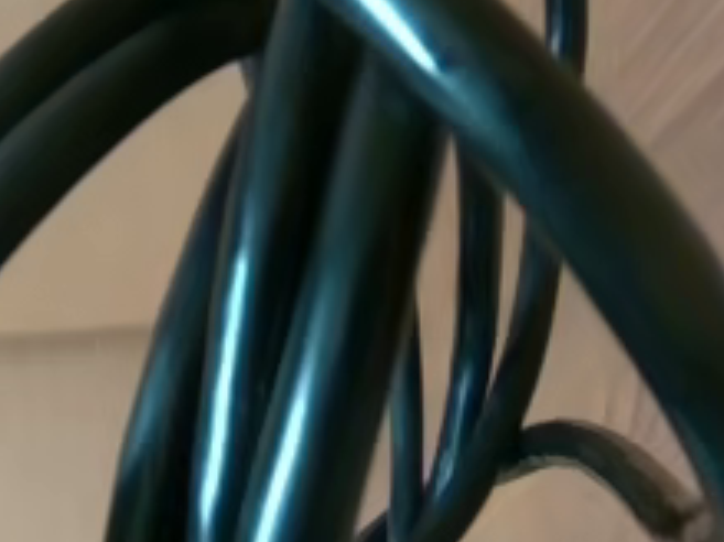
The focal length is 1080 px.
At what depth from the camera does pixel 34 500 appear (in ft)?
3.154

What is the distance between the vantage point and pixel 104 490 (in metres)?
0.980

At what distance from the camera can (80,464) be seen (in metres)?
0.987

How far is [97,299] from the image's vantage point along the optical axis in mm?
958

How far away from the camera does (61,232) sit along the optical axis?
839 millimetres

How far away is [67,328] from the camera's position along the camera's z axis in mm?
1006

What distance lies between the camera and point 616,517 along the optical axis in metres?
0.567

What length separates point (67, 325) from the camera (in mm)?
1001

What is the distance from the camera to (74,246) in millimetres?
866
